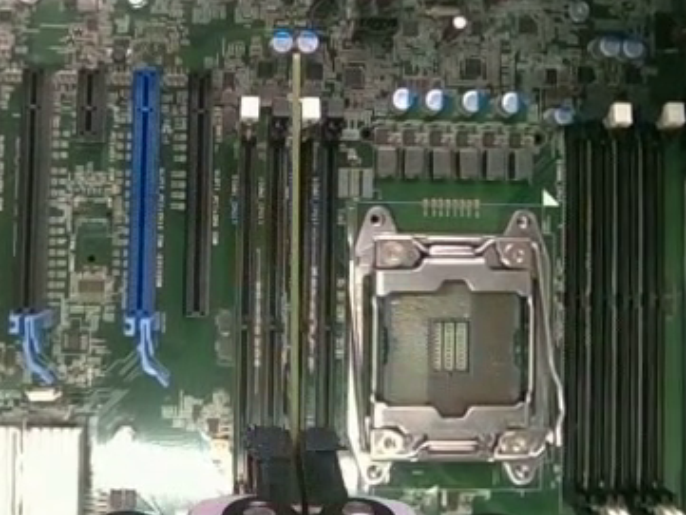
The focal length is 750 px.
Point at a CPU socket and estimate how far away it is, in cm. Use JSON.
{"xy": [455, 365], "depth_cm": 27.9}
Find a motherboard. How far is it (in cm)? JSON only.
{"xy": [168, 211], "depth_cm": 28.1}
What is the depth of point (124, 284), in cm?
27.9
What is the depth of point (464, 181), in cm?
28.4
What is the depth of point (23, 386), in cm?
27.7
